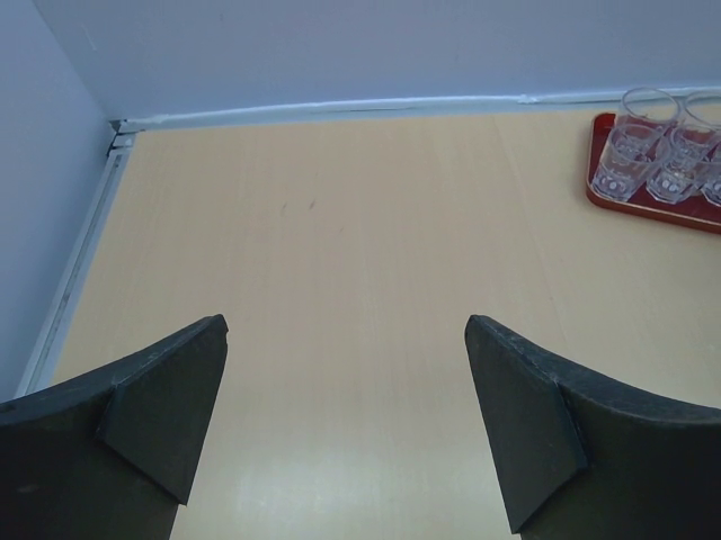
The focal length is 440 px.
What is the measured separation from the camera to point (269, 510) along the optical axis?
35.6cm

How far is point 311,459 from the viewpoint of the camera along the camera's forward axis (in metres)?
0.38

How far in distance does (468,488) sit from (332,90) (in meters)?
0.53

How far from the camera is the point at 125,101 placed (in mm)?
628

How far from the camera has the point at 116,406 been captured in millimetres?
85

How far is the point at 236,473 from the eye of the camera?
14.65 inches

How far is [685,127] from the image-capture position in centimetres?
56.9

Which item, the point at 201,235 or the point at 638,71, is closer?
the point at 201,235

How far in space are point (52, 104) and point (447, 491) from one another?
61.4 cm

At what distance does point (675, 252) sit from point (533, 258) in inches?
6.21

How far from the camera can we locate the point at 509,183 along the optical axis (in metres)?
0.54

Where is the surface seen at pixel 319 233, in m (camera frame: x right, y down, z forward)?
(-0.051, -0.050, 0.509)

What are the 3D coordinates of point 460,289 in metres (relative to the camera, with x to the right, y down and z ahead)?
(0.102, 0.014, 0.465)

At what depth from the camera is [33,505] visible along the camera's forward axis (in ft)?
0.21

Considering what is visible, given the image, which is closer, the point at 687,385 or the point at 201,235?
the point at 687,385

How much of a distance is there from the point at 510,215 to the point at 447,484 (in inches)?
12.06

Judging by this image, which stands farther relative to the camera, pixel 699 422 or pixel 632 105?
pixel 632 105
